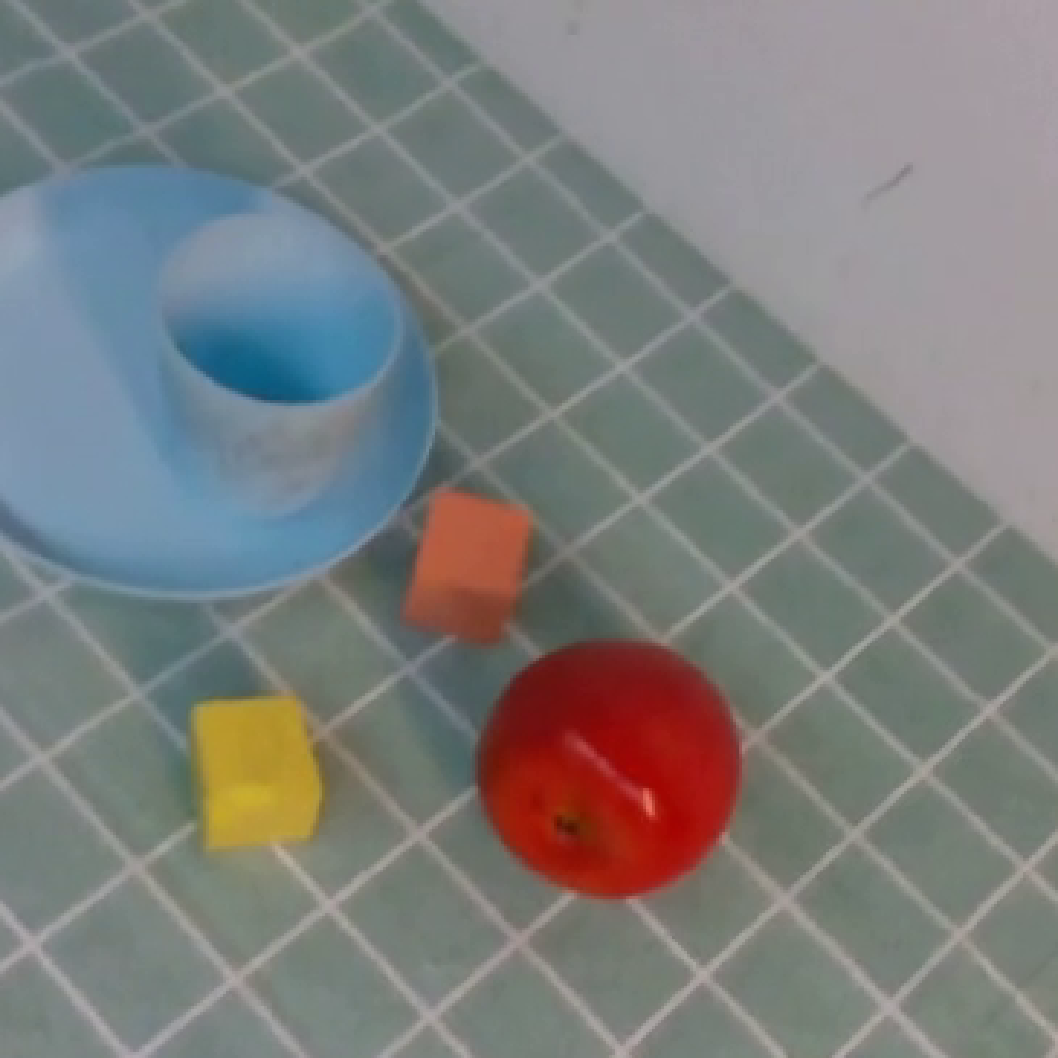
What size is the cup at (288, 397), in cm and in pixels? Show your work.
Physical size ≈ 10.7 cm
Opposite edges: (269, 215), (300, 506)
Size in the image = sqrt((300 - 269)^2 + (506 - 215)^2) = 293 px
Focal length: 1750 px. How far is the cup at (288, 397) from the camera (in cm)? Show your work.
Distance from the camera = focal length * physical size / size in the image = 1750 * 10.7 / 293 = 63.9 cm
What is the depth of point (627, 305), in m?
0.705
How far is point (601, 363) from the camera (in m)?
0.690
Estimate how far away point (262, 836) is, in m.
0.564
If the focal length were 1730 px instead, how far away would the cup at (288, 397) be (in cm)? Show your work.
Distance from the camera = focal length * physical size / size in the image = 1730 * 10.7 / 293 = 63.2 cm
